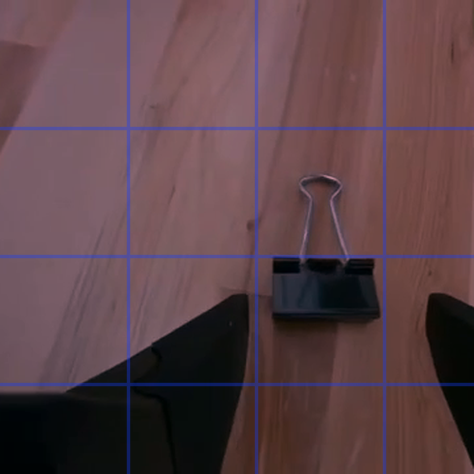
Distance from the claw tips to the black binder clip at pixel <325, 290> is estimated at 26 millimeters.
